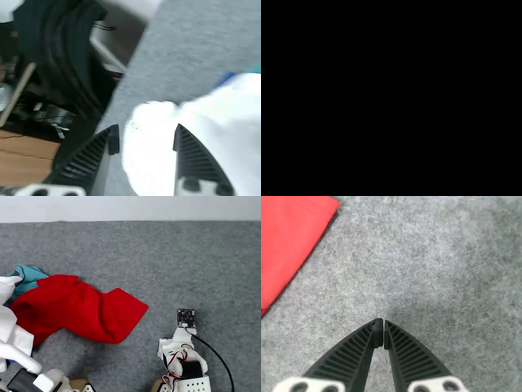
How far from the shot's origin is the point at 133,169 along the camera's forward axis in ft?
0.818

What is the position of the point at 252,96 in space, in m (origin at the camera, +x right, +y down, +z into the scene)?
(0.120, -0.002, 0.181)

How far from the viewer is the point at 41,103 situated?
53.33 inches

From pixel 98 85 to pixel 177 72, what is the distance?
272 mm

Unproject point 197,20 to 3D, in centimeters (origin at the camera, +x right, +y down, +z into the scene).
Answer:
(14.1, -16.2, 38.6)

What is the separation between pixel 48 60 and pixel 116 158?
0.416 m

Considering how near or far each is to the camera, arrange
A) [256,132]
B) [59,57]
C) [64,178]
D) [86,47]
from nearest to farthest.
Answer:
[64,178] → [256,132] → [86,47] → [59,57]

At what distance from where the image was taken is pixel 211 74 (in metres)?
0.322

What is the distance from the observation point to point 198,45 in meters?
0.360

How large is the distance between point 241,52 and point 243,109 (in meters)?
0.169

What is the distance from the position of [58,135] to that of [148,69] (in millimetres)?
1096

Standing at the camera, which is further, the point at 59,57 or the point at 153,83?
the point at 59,57

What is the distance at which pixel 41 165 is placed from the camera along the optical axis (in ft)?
3.563

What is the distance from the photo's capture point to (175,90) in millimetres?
352

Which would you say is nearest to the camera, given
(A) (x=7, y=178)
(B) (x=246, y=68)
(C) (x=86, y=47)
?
(B) (x=246, y=68)

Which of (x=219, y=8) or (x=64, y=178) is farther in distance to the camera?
(x=219, y=8)

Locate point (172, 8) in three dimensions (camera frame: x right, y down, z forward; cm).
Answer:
(10.0, -21.3, 44.2)

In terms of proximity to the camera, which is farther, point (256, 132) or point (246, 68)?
point (246, 68)

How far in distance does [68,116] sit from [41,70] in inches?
33.21

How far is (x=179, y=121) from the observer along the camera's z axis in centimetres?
20.9

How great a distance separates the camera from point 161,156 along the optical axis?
217 millimetres

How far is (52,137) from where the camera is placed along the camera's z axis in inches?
46.91

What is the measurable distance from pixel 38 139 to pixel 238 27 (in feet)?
3.576
